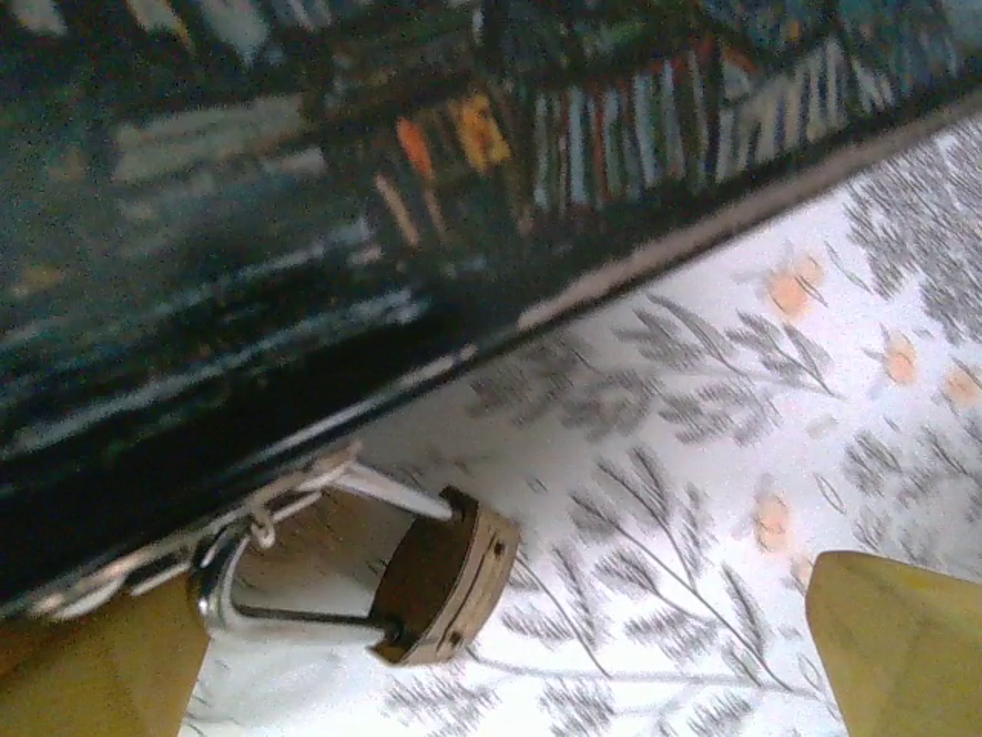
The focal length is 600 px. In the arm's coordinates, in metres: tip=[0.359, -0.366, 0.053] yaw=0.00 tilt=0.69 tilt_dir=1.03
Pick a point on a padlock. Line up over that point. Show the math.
Padlock: pixel (438, 576)
Spot straight below the gripper: (465, 564)
Error right in the picture: about -0.004 m
Error up in the picture: about -0.003 m
Picture right, in the arm's axes = (cos(yaw), sin(yaw)) = (cos(0.00), sin(0.00)) = (1.000, 0.000)
Picture up, in the arm's axes = (-sin(yaw), cos(yaw)) = (0.000, 1.000)
Move = error right * picture right + error up * picture up = -0.004 * (1.000, 0.000) + (-0.003) * (0.000, 1.000) = (-0.004, -0.003) m
New position = tip + move = (0.359, -0.366) + (-0.004, -0.003) = (0.355, -0.369) m
Length of the move = sqrt((-0.004)^2 + (-0.003)^2) = 0.005 m
Lined up before moving (within 0.02 m)? 0.005 < 0.02, so yes
